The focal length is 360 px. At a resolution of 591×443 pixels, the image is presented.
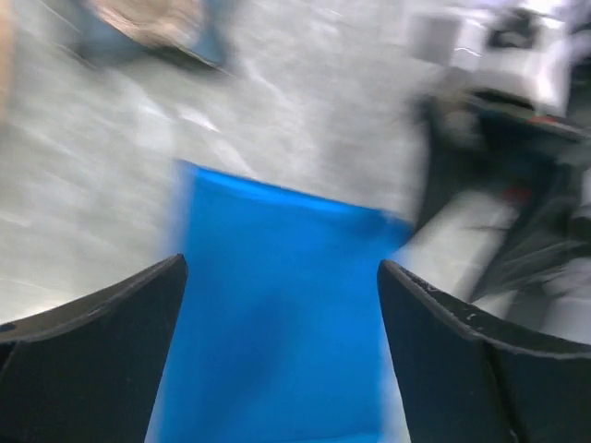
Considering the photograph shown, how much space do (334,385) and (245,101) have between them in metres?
0.303

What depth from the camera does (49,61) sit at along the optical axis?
292 mm

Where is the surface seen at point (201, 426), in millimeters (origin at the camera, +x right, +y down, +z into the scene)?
(-74, 162, 286)

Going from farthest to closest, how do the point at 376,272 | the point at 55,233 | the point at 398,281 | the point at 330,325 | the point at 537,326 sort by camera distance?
the point at 537,326 > the point at 376,272 > the point at 330,325 > the point at 55,233 > the point at 398,281

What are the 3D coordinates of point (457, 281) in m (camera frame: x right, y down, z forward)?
(0.223, 0.079, 0.492)

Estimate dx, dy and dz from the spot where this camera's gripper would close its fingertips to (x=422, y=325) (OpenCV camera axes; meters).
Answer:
(0.041, 0.010, -0.050)

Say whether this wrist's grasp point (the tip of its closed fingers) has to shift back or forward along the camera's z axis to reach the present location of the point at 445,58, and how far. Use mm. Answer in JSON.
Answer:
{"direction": "forward", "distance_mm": 42}

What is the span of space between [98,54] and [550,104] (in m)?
0.345

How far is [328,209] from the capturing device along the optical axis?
1.309 ft

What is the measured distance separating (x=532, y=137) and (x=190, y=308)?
0.883 feet

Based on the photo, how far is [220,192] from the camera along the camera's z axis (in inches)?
13.42

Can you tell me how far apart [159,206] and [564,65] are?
0.304 metres

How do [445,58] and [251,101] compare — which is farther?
[251,101]

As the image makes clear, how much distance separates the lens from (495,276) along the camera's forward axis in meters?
0.235

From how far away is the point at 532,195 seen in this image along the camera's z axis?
8.18 inches

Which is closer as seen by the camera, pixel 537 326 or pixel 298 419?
pixel 298 419

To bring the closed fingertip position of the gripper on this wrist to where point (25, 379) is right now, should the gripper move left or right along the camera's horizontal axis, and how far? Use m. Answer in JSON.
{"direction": "left", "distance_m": 0.042}

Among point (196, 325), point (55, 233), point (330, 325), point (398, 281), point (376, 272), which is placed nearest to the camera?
point (398, 281)

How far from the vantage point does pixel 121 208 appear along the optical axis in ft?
0.967

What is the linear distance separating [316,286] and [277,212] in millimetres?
85

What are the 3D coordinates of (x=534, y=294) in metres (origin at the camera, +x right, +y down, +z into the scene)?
(0.388, 0.115, 0.578)

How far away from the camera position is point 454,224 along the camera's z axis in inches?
20.33

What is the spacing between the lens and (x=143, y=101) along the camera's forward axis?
325mm

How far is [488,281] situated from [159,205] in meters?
0.261

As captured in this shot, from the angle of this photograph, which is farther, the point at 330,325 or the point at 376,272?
the point at 376,272

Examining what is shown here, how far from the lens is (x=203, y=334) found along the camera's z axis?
303 millimetres

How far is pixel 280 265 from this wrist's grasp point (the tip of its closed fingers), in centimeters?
20.6
